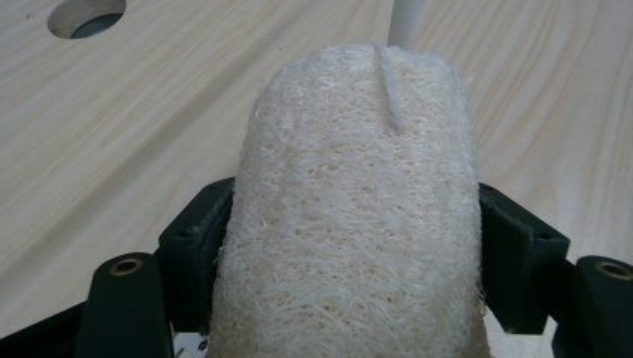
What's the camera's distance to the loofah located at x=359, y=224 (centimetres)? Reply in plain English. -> The range from the camera to the loofah located at x=359, y=224 is 5.1 centimetres.
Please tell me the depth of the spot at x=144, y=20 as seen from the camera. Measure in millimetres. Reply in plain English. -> The camera sees the spot at x=144, y=20 at a depth of 205 millimetres.
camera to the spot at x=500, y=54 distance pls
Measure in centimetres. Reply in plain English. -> The spot at x=500, y=54 has a depth from the camera of 18.0 centimetres.
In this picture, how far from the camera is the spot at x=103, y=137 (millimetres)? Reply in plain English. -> Along the camera's viewing axis, the spot at x=103, y=137 is 162 millimetres out.
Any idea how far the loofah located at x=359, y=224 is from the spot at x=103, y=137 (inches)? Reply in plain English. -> The estimated distance from the spot at x=103, y=137 to the loofah located at x=359, y=224 is 6.4 inches.
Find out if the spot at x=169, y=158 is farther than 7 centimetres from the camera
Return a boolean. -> true
